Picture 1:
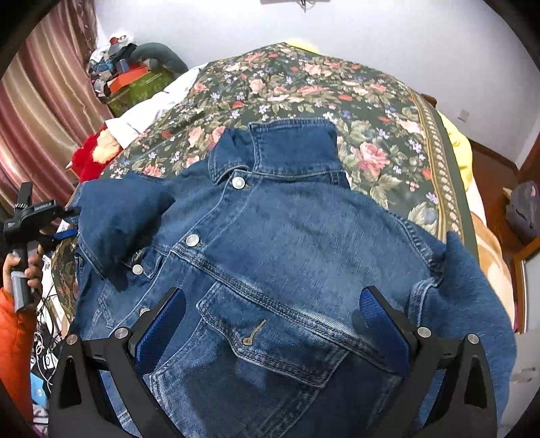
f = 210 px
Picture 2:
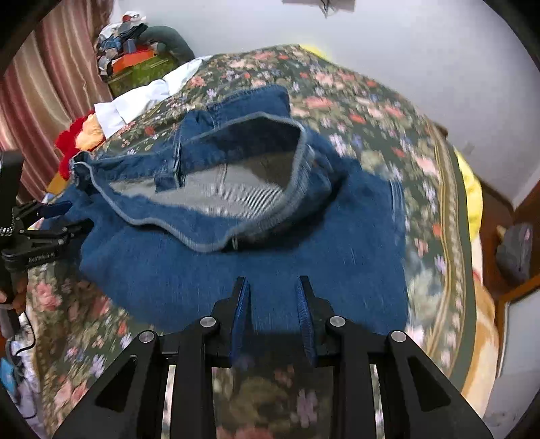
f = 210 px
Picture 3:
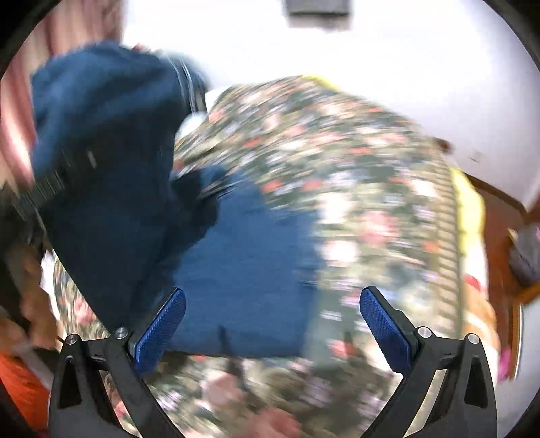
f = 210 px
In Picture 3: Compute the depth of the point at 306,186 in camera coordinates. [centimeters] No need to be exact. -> 30 cm
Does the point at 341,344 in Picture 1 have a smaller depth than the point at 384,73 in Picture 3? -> yep
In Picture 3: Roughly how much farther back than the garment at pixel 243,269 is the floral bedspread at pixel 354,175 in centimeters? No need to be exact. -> 6 cm
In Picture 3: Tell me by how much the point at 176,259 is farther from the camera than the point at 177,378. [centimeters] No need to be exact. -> 8 cm
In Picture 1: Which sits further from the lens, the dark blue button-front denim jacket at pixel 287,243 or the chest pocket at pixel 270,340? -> the dark blue button-front denim jacket
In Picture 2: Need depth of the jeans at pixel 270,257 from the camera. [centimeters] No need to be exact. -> 16 cm
